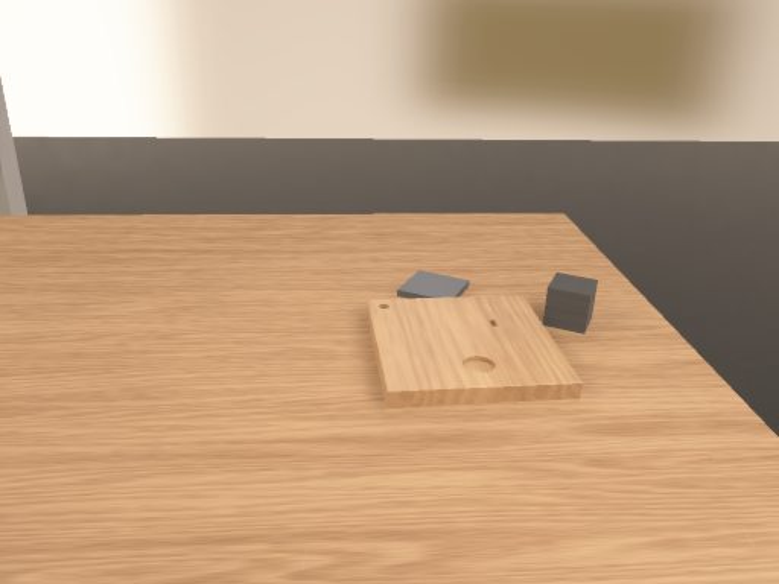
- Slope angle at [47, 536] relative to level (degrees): 0
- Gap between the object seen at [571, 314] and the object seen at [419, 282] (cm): 7
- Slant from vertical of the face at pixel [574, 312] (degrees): 0
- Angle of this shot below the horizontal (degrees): 25
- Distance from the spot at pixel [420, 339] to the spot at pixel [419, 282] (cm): 11
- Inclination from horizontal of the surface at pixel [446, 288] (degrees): 0
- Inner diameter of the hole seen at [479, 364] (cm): 2
